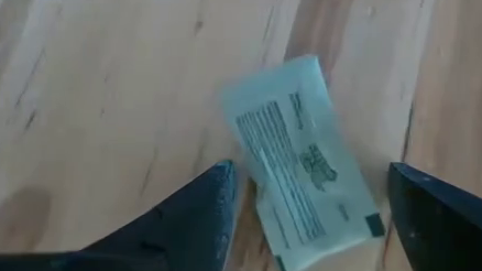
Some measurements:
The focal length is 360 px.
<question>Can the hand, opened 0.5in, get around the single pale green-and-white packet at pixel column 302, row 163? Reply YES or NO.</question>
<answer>NO</answer>
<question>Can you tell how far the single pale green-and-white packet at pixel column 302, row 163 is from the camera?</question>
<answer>about 4in</answer>
